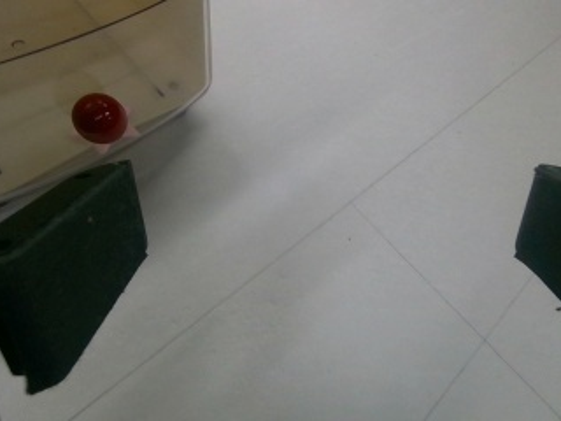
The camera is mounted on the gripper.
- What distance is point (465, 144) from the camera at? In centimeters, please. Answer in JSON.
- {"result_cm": 23.0}
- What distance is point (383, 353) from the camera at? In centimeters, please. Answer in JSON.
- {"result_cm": 16.6}
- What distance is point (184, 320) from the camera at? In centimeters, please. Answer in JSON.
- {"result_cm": 16.2}
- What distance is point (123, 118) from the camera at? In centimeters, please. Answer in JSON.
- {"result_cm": 13.9}
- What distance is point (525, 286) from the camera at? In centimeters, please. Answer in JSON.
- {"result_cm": 18.9}
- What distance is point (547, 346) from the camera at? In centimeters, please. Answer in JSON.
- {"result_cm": 17.6}
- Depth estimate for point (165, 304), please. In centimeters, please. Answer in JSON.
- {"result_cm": 16.4}
